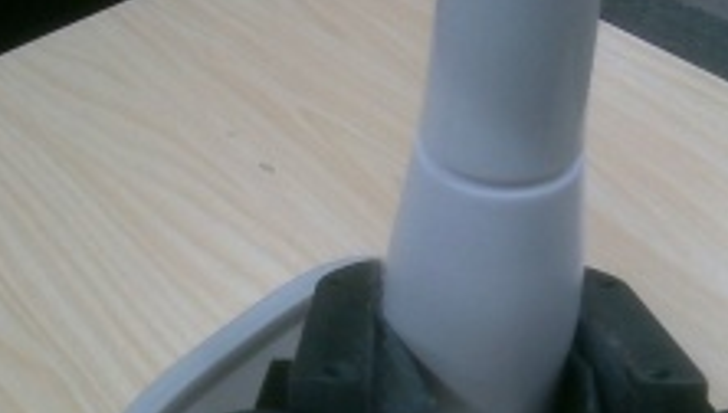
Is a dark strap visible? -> no
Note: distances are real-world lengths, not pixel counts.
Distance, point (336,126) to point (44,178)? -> around 141 mm
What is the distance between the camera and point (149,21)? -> around 438 mm
